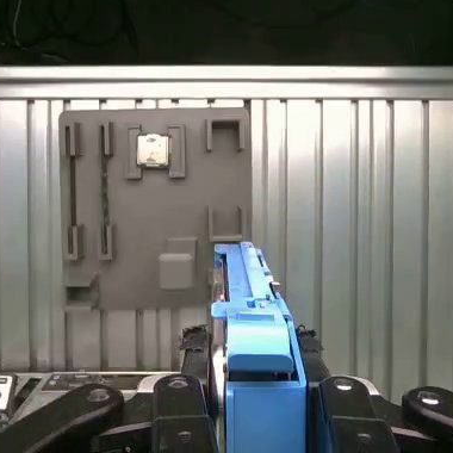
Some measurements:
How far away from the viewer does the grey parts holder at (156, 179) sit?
It's 51 cm away.
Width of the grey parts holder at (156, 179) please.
Roughly 20 cm.
